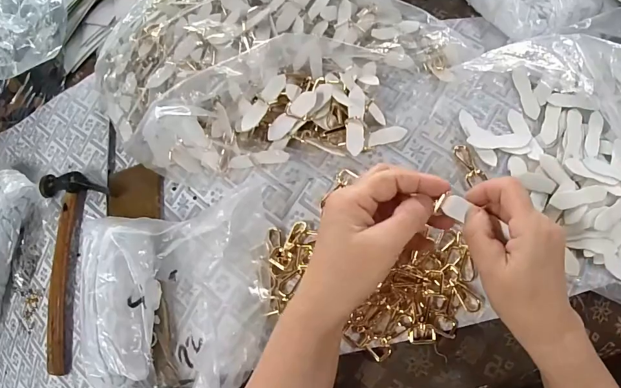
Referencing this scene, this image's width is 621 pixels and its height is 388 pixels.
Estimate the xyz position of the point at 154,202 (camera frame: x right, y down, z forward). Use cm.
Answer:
(-17.7, 0.4, 42.1)

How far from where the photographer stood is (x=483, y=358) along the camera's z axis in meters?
0.30

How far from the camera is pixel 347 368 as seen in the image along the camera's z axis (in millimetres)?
326

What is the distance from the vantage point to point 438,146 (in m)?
0.38

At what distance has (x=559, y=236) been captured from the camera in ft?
0.77

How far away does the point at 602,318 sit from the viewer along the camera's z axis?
11.25 inches

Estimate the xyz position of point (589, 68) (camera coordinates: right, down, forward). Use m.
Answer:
(0.307, -0.159, 0.359)

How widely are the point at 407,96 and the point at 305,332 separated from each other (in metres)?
0.27

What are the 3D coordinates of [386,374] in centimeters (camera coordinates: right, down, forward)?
(6.1, 15.7, 31.5)

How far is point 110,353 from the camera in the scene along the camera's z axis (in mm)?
321

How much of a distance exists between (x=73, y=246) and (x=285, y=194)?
0.28m

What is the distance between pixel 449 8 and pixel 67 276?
0.57m

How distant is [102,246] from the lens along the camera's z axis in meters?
0.35

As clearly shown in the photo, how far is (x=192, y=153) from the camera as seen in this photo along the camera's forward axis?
1.372ft

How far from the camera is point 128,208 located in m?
0.42
